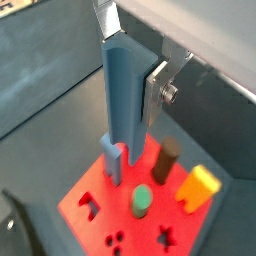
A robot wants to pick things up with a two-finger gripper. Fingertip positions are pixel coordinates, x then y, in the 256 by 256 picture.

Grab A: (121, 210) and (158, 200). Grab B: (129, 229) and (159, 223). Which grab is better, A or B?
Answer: A

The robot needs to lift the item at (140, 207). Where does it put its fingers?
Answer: [[127, 195], [153, 212]]

